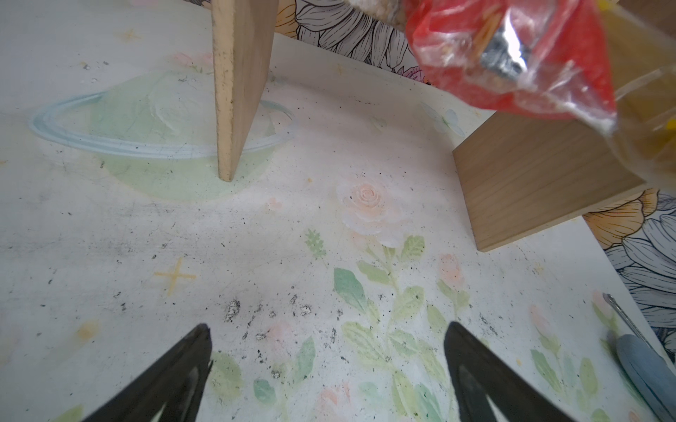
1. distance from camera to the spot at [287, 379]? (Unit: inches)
The camera is 8.3 in from the spot at [287, 379].
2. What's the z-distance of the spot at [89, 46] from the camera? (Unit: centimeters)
I'd estimate 29.6 cm.
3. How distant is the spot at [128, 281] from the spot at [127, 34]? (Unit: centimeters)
Straight line: 32.2 cm.
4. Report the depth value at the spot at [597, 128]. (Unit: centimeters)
About 9.1 cm from the camera.
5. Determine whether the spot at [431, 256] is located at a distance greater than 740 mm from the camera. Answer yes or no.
No
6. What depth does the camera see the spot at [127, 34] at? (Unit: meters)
Maybe 0.325 m.
